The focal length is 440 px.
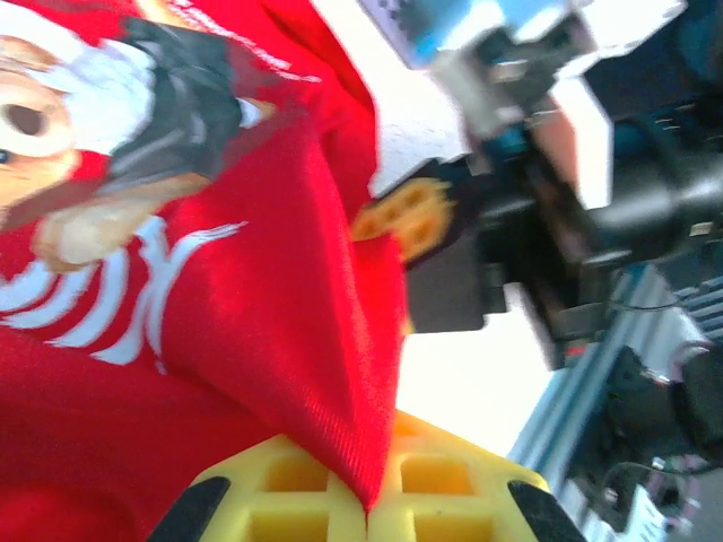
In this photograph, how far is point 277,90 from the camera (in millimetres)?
316

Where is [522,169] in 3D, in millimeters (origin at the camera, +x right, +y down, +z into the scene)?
(59, -37, 160)

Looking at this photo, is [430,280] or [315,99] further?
[315,99]

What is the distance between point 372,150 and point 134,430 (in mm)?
259

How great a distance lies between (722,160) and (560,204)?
0.061 metres

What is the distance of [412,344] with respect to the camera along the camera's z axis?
329 mm

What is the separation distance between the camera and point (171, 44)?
281 mm

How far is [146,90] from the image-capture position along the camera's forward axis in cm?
25.3

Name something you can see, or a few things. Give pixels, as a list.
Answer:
- red cloth (282, 373)

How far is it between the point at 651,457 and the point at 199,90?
18.88 inches

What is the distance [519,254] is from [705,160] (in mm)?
69

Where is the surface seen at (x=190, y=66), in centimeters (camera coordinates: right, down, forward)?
(-11.0, -13.1, 28.0)

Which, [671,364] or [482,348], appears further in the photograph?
[671,364]

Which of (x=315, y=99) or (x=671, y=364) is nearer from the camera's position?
(x=315, y=99)

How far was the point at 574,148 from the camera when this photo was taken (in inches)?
5.37

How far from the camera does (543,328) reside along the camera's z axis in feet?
0.536

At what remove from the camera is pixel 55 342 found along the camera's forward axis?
0.542ft

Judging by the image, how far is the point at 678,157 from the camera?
0.151 meters
